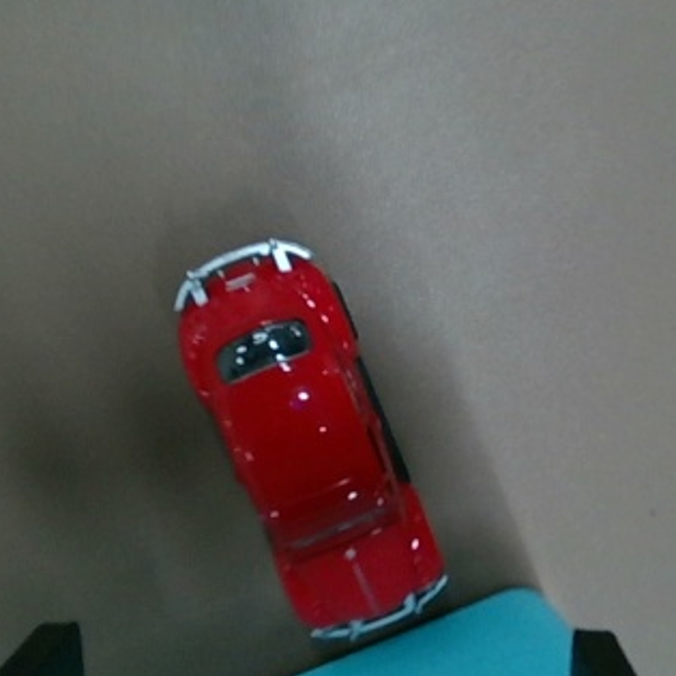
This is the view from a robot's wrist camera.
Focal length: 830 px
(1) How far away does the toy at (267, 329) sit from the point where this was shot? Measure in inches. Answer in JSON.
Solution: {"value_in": 8.2}
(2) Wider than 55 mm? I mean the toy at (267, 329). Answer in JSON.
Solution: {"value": false}
